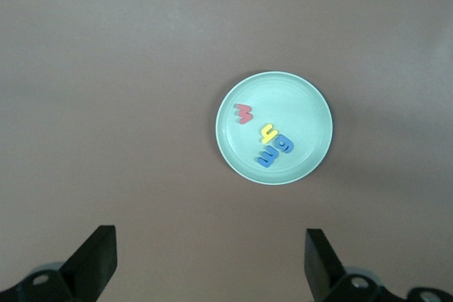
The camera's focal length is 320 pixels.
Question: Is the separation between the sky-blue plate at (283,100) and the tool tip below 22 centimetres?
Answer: no

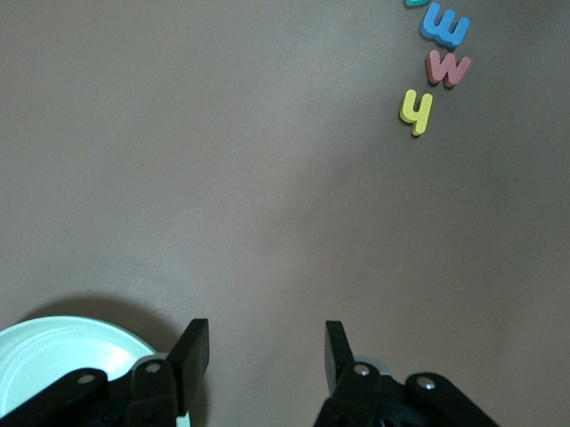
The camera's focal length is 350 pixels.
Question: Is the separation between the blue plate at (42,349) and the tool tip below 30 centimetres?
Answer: yes

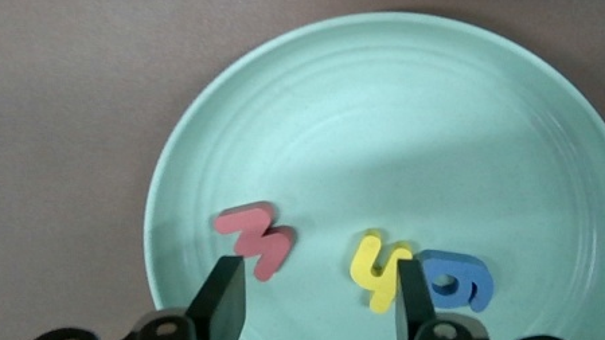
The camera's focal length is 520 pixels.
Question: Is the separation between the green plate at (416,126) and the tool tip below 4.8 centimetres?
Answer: no

